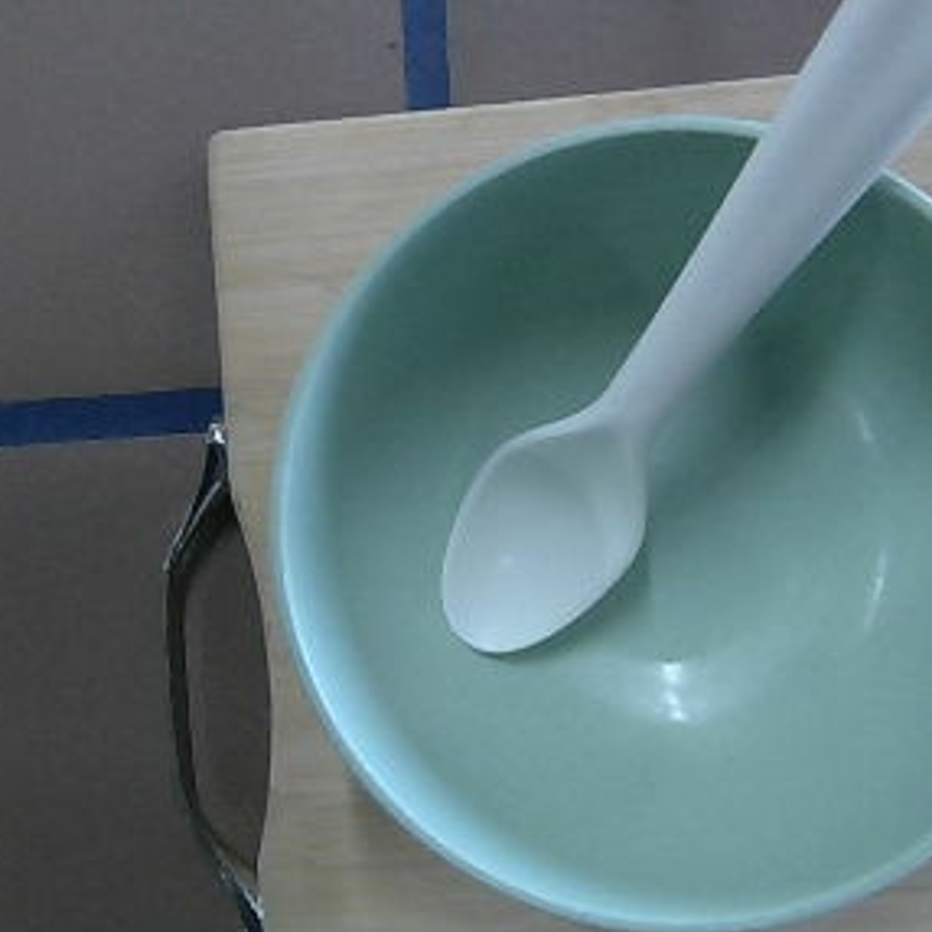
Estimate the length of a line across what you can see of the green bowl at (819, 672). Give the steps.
Real size ~ 13.4 cm
Edges: (684, 122), (684, 930)
Size in pixels = 930 - 122 = 808 px
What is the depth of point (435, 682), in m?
0.288
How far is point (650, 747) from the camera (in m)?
0.293
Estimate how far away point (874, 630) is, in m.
0.284
